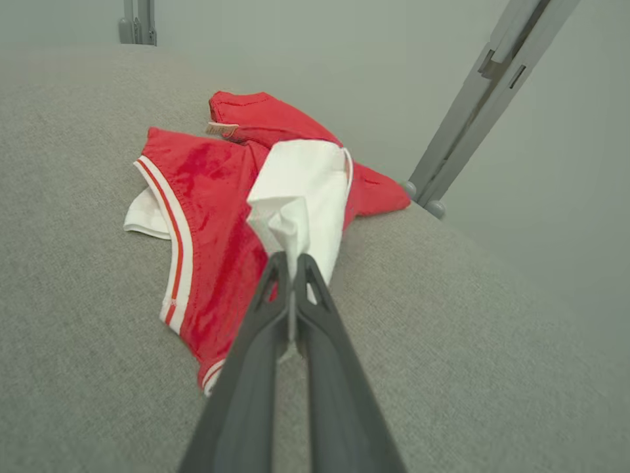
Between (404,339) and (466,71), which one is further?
(466,71)

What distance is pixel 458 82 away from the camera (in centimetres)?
57.1

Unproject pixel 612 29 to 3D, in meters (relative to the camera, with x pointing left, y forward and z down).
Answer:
(-0.390, 0.440, -0.270)

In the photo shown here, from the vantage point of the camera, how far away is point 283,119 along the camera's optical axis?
368mm

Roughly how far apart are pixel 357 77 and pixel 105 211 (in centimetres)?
57.5

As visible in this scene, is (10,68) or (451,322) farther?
(10,68)

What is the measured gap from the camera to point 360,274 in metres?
0.279

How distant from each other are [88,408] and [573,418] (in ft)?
1.066

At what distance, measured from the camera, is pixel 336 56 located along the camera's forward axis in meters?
0.670

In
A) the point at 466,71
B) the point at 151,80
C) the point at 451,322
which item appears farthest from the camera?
the point at 466,71

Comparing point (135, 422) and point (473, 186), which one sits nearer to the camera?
point (135, 422)

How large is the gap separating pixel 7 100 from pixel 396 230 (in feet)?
1.492

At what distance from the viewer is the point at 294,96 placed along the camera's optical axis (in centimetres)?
76.7

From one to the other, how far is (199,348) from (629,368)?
38.2 cm

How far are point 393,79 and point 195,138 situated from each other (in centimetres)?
46.6

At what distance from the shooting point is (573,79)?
0.487m

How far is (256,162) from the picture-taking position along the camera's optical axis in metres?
0.292

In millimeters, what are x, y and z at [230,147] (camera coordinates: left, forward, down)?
(82, 308, -86)

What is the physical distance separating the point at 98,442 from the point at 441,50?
0.671 m

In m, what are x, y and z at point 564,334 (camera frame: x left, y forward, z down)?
(-0.228, 0.317, 0.090)

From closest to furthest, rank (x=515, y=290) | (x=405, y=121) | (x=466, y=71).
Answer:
(x=515, y=290) < (x=466, y=71) < (x=405, y=121)

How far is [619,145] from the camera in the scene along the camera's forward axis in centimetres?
48.5

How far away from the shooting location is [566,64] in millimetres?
485
